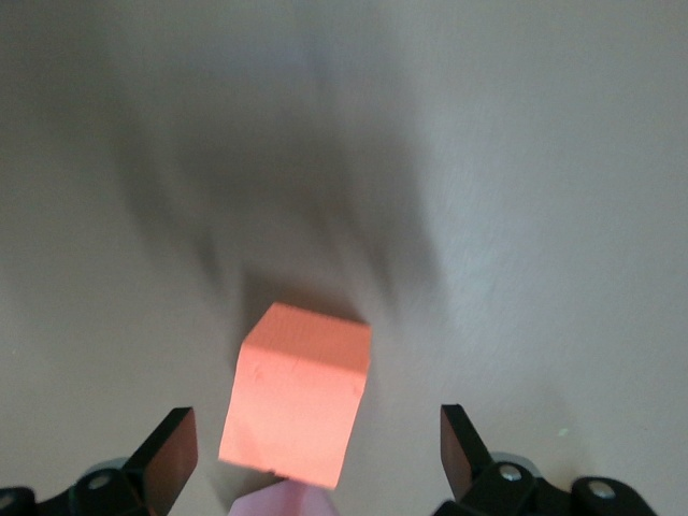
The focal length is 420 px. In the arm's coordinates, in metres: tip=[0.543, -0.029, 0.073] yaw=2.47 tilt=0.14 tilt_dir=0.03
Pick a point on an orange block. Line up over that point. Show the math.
Orange block: pixel (304, 360)
Going straight down, the gripper lands at: (326, 384)
Gap right in the picture ≈ -0.010 m
Gap up in the picture ≈ 0.011 m
Picture right, in the arm's axes = (cos(yaw), sin(yaw)) = (cos(2.47), sin(2.47)) = (-0.783, 0.622)
Picture up, in the arm's axes = (-sin(yaw), cos(yaw)) = (-0.622, -0.783)
Move = gap right * picture right + gap up * picture up = -0.010 * (-0.783, 0.622) + 0.011 * (-0.622, -0.783) = (0.001, -0.015) m
Target = tip + move = (0.543, -0.029) + (0.001, -0.015) = (0.544, -0.044) m
Length of the move = sqrt(0.001^2 + (-0.015)^2) = 0.015 m
Lined up to begin with (within 0.02 m)? 0.015 < 0.02, so yes
